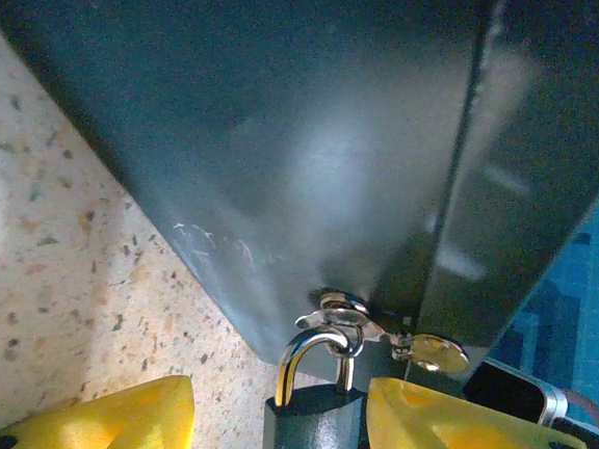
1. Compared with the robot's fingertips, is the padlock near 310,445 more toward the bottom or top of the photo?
Bottom.
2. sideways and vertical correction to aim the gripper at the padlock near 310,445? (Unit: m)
0.007 meters to the right, then 0.006 meters down.
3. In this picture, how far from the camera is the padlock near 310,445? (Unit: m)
0.088 meters.
